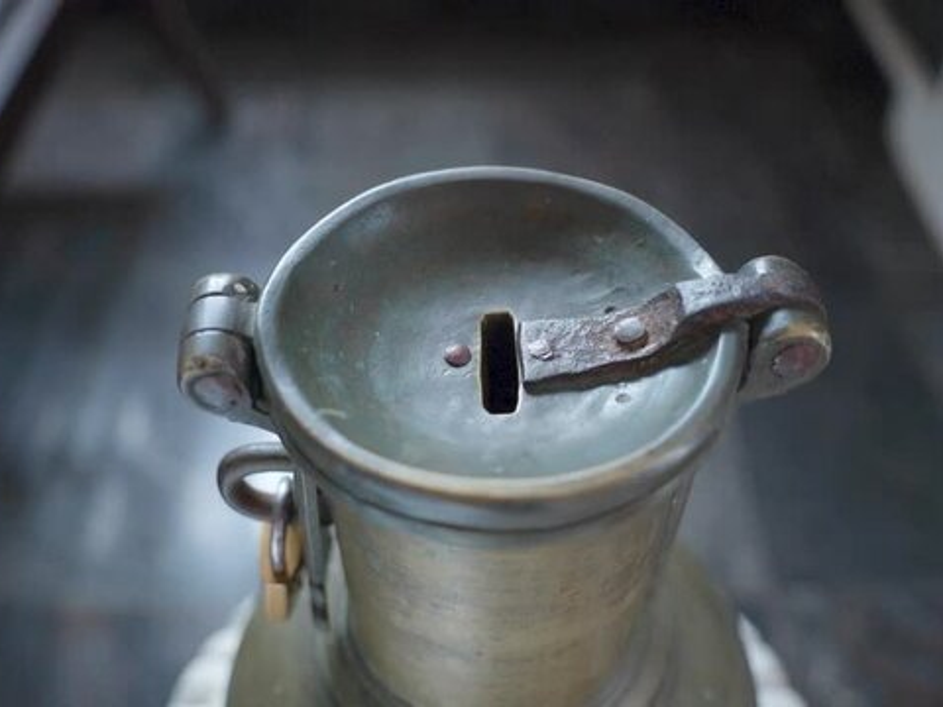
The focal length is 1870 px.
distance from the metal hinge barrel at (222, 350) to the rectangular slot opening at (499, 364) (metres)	0.079
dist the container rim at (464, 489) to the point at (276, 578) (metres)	0.148
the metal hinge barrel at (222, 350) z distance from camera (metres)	0.499
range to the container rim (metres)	0.469
